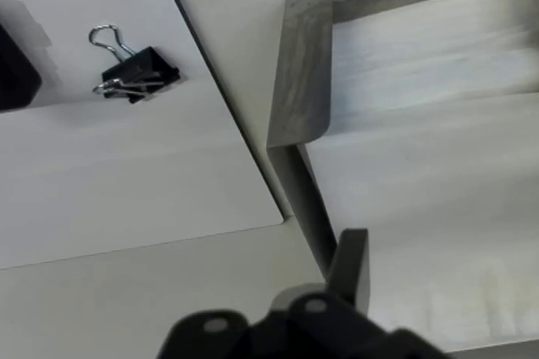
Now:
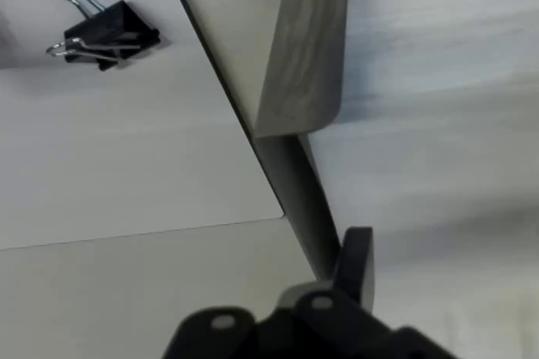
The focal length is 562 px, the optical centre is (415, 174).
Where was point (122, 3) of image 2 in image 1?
[149, 49]
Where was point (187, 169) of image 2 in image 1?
[200, 183]
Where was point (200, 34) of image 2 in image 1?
[212, 70]
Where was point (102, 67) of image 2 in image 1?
[132, 101]
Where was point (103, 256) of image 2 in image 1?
[127, 264]
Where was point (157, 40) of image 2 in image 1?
[177, 77]
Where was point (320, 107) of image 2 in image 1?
[315, 123]
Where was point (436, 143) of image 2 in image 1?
[404, 147]
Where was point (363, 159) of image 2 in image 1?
[349, 162]
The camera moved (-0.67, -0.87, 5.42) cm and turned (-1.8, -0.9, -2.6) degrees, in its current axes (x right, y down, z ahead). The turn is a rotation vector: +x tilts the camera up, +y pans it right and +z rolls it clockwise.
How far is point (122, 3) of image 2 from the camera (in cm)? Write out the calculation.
Match in image 1: (149, 49)
Lens distortion: small
With the camera's turn undone = (149, 49) rotated by (1.8, 0.9, 2.6) degrees = (164, 20)
Shift in x = 164 - 122 = 42 px
Pixels from centre = 164 - 415 = -251 px
Depth = (focal length * move right - pixels from centre * move ahead) / shift = (562 * (-0.67) - (-251) * 5.42) / 42 = (-376.54 - (-1360.42)) / 42 = 983.88 / 42 = 23.4 cm
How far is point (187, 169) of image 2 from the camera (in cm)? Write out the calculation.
Match in image 1: (200, 183)
Lens distortion: small
With the camera's turn undone = (200, 183) rotated by (1.8, 0.9, 2.6) degrees = (210, 156)
Shift in x = 210 - 187 = 23 px
Pixels from centre = 210 - 415 = -205 px
Depth = (focal length * move right - pixels from centre * move ahead) / shift = (562 * (-0.67) - (-205) * 5.42) / 23 = (-376.54 - (-1111.1)) / 23 = 734.56 / 23 = 31.9 cm
